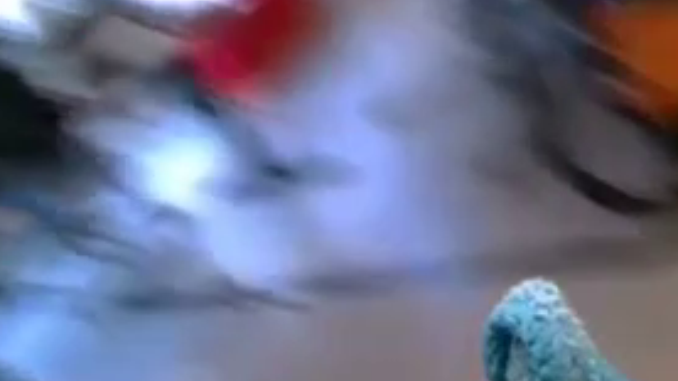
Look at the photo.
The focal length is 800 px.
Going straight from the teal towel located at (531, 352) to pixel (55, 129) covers 8.2ft.
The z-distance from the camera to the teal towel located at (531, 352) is 0.3ft.
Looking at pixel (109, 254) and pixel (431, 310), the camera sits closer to pixel (431, 310).
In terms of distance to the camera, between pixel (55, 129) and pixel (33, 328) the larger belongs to pixel (33, 328).
